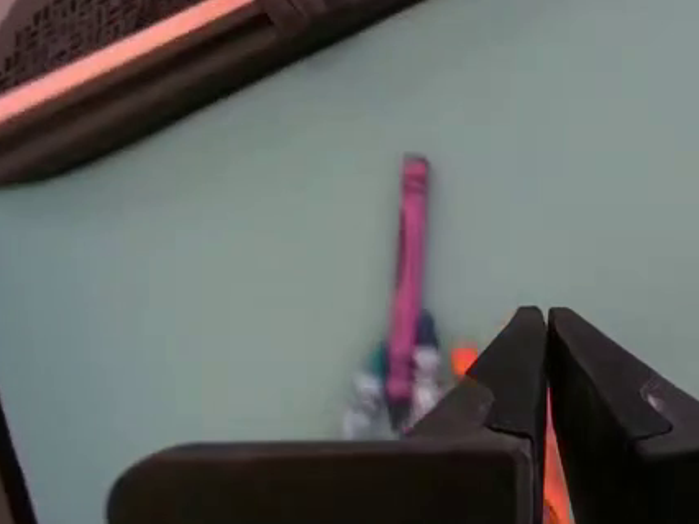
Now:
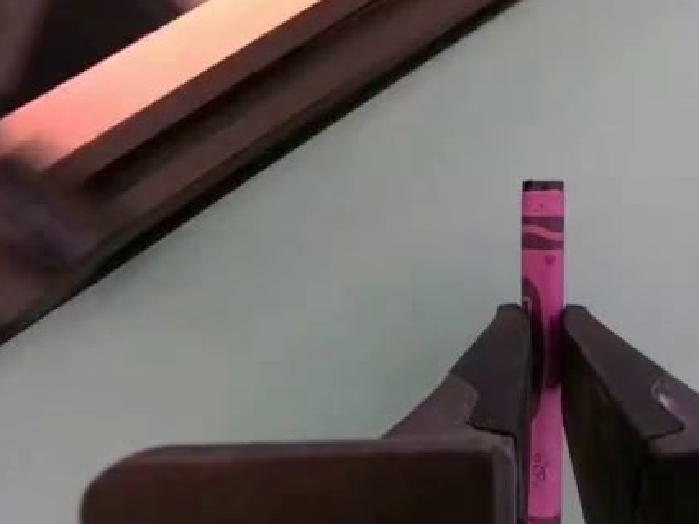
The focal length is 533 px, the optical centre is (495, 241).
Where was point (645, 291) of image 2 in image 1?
[694, 146]
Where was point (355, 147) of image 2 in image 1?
[493, 26]
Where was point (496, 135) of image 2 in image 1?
[594, 27]
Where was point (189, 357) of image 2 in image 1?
[368, 142]
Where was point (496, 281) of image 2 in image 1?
[579, 124]
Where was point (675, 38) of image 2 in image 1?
out of view
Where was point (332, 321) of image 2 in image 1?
[461, 134]
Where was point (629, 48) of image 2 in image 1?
out of view
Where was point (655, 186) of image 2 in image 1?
out of view
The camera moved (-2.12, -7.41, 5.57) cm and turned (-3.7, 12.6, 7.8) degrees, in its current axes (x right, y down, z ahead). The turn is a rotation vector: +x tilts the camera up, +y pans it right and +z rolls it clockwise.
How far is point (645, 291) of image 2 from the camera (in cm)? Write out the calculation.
Same point in image 1: (694, 146)
Lens distortion: small
Without the rotation = (694, 146) rotated by (3.7, -12.6, -7.8) degrees = (555, 98)
Parallax in y = 98 − 291 = -193 px
Pixels from centre = 98 − 241 = -143 px
Depth = (focal length × move down − pixels from centre × move ahead) / parallax = (533 × (-7.41) − (-143) × 5.57) / (-193) = (-3949.53 − (-796.51)) / (-193) = -3153.02 / (-193) = 16.3 cm
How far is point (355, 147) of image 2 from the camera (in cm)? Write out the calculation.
Same point in image 1: (493, 26)
Lens distortion: small
Without the rotation = (493, 26) rotated by (3.7, -12.6, -7.8) degrees = (338, -12)
Parallax in y = -12 − 147 = -159 px
Pixels from centre = -12 − 241 = -253 px
Depth = (focal length × move down − pixels from centre × move ahead) / parallax = (533 × (-7.41) − (-253) × 5.57) / (-159) = (-3949.53 − (-1409.21)) / (-159) = -2540.32 / (-159) = 16.0 cm
